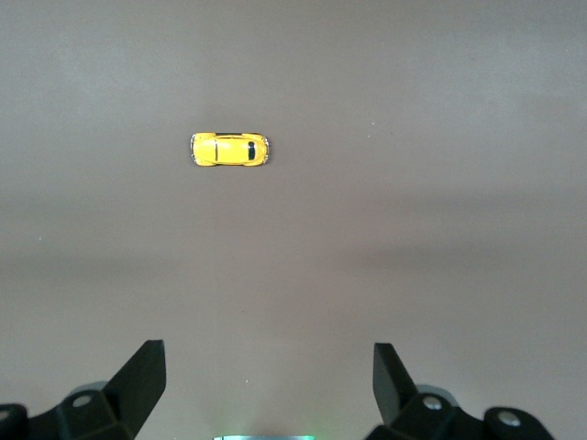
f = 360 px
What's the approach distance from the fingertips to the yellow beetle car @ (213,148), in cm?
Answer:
The yellow beetle car @ (213,148) lies ahead of the gripper tips, along the gripper axis, by 35.4 centimeters.
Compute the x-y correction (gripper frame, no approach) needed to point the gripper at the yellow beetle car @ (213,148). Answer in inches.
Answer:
The sideways and vertical offset from the gripper's axis to the yellow beetle car @ (213,148) is 4.0 inches left and 4.8 inches up.
